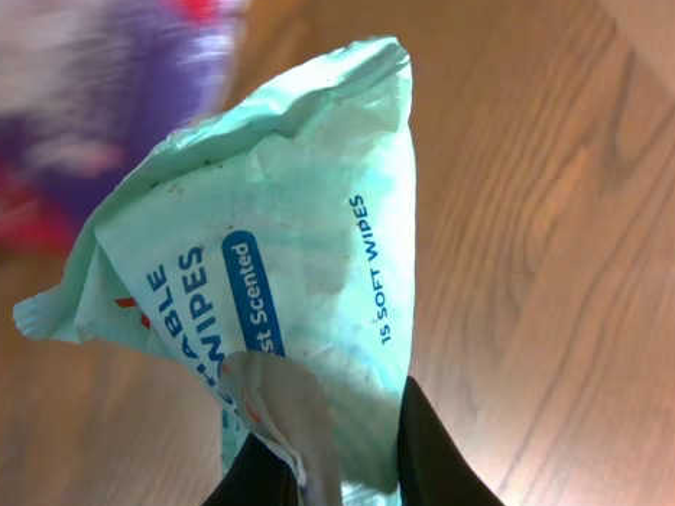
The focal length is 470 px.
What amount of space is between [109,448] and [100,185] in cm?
11.0

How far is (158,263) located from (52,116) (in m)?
0.075

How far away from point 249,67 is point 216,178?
0.474ft

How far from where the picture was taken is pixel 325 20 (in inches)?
8.73

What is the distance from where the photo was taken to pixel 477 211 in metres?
0.266

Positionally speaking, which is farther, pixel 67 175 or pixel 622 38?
pixel 622 38

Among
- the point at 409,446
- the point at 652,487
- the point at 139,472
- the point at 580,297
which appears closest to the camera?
the point at 409,446

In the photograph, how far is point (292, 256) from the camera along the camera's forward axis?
0.075 metres

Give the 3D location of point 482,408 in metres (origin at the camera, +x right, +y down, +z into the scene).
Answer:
(0.083, 0.089, 0.269)

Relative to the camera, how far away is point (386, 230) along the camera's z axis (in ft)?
0.266

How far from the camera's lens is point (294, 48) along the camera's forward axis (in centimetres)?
21.4

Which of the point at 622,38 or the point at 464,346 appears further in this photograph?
the point at 622,38

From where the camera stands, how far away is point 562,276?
0.299 meters

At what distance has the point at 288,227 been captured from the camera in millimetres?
76

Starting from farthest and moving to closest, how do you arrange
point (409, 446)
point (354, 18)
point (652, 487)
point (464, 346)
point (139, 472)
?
point (652, 487) → point (464, 346) → point (354, 18) → point (139, 472) → point (409, 446)

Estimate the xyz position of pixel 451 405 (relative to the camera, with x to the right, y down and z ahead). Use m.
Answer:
(0.063, 0.084, 0.259)

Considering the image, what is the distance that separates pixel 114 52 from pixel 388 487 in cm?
12.8

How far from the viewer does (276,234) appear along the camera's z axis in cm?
7.6

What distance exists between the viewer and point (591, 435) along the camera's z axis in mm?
314

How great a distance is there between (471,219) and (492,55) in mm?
96

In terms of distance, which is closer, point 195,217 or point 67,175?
point 195,217

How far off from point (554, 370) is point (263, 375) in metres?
0.276

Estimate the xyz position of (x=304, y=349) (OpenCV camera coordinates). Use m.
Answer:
(-0.005, 0.015, 0.073)
